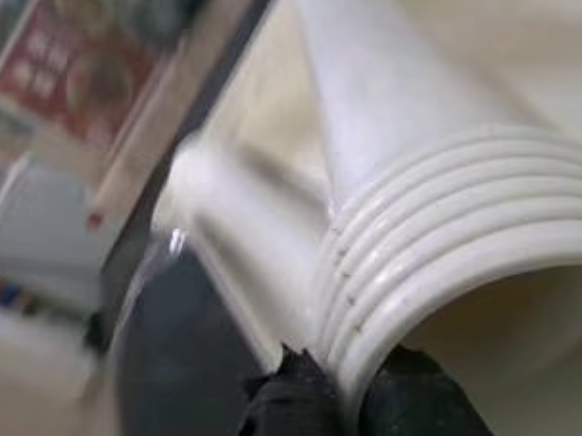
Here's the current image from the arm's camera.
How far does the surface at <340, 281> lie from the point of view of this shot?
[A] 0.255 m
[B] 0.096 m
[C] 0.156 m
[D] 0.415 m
[B]
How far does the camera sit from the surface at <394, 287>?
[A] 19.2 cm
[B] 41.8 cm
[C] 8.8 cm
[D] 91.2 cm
[C]
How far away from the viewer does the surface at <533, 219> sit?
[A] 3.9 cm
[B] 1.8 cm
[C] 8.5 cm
[C]
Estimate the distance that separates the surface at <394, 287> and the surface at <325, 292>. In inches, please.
0.5 in
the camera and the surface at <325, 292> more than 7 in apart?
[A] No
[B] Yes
[A]
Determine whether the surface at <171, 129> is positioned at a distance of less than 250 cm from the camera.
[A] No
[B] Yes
[B]
